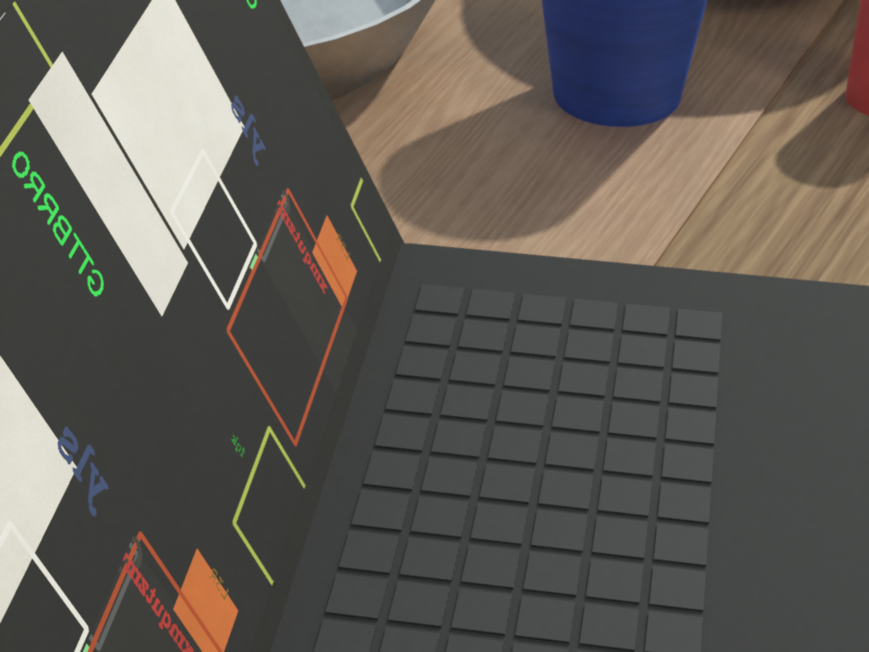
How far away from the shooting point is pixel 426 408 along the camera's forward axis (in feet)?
1.955

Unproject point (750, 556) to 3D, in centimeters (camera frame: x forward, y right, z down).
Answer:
(54.1, 9.8, 7.1)

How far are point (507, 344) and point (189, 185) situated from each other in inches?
5.79

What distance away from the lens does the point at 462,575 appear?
1.750 feet

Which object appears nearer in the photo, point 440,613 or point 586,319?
point 440,613

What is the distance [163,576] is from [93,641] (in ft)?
0.127

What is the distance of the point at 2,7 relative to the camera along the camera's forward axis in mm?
459

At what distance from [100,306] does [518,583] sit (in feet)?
0.509

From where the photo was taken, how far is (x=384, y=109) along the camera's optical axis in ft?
2.559

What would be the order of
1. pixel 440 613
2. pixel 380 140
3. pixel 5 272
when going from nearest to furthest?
pixel 5 272, pixel 440 613, pixel 380 140

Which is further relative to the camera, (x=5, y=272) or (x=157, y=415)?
(x=157, y=415)

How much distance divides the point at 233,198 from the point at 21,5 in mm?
109

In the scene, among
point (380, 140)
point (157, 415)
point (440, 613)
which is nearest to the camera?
point (157, 415)

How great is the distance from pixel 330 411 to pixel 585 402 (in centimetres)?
8.8

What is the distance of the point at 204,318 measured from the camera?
520 millimetres

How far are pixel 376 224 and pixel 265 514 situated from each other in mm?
163

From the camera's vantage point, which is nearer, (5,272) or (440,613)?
(5,272)

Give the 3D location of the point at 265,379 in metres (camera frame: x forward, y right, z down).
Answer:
(0.546, -0.053, 0.017)

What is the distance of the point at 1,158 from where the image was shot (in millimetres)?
442

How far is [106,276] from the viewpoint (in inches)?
18.70

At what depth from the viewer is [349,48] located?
0.753 m

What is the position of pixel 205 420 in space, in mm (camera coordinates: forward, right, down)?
(506, -66, 27)

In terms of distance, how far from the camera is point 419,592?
0.528 meters
